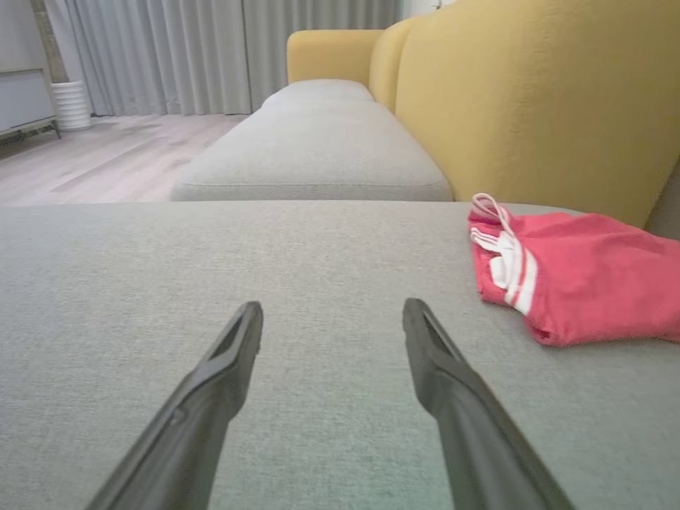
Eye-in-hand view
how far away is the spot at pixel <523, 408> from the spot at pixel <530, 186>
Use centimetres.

~49.8 cm.

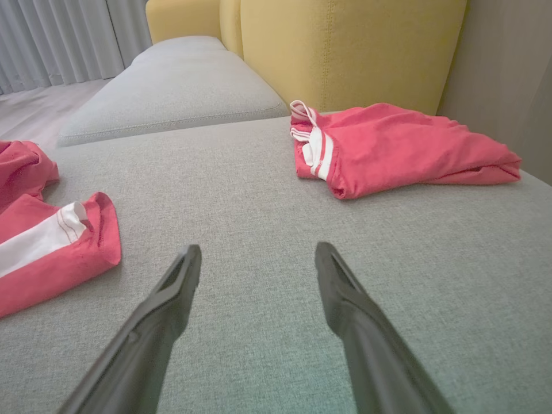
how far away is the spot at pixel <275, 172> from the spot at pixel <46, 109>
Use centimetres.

~289.5 cm.

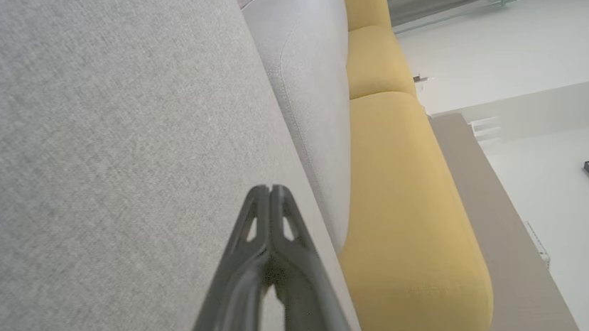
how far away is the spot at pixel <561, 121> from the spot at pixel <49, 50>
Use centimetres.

~245.5 cm.

